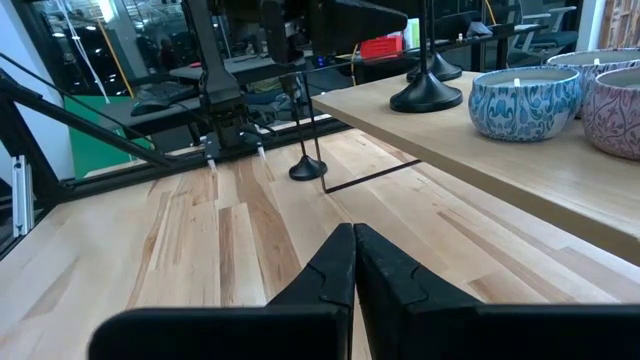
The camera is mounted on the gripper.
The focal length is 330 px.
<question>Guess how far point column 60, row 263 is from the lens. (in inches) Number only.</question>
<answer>17.3</answer>
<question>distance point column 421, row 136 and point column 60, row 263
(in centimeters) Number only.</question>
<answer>49.9</answer>
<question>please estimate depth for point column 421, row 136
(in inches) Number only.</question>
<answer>9.6</answer>
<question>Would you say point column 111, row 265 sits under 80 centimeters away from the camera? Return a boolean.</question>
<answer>true</answer>
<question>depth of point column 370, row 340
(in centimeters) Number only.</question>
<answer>8.1</answer>
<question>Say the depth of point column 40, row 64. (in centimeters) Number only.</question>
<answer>305.0</answer>
